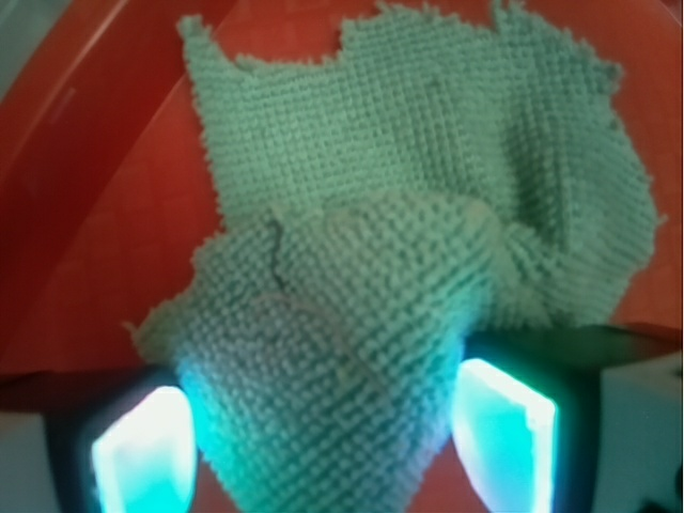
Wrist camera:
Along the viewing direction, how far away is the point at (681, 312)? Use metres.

0.09

